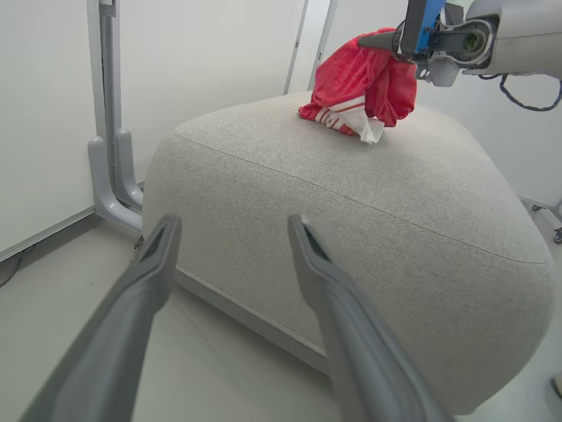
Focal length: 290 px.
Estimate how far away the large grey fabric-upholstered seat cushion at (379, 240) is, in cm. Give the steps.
Physical span ≈ 52.1 cm
Endpoints: (149, 166), (553, 297)
Apparent span = √((553 − 149)² + (297 − 166)²) = 425 px
Depth = focal length × physical span ÷ apparent span = 290 × 52.1 ÷ 425 = 35.6 cm
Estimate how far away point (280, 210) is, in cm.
35.1
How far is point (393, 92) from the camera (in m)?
0.429
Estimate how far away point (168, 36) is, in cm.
67.2
